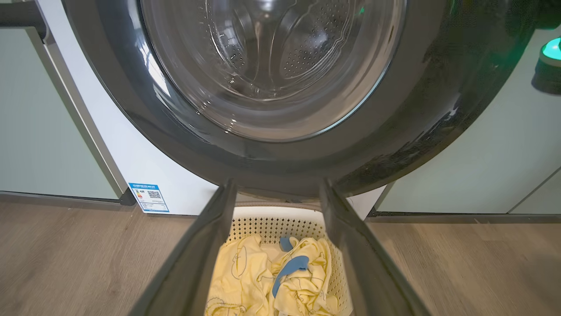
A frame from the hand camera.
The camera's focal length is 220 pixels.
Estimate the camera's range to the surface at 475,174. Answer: ~481mm
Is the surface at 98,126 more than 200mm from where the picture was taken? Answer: yes
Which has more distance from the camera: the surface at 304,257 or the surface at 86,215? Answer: the surface at 86,215
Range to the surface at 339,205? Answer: ~83mm
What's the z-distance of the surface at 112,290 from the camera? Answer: ~455mm
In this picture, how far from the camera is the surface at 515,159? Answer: ~455mm
